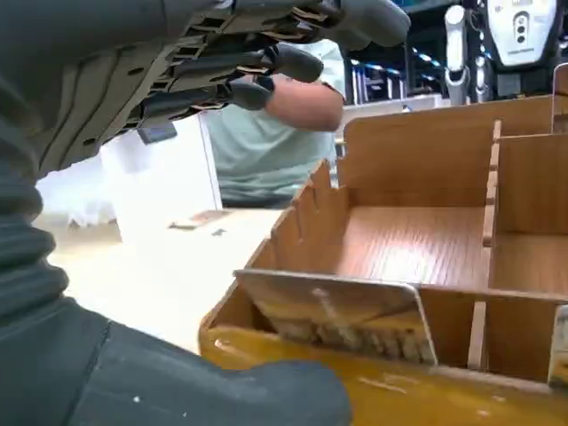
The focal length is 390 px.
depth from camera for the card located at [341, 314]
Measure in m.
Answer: About 0.111 m.
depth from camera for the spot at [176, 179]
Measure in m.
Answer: About 0.625 m.
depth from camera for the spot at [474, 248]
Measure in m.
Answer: About 0.197 m.
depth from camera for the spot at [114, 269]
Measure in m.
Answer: About 0.456 m.
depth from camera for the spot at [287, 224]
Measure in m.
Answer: About 0.198 m.
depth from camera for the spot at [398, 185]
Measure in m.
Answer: About 0.243 m.
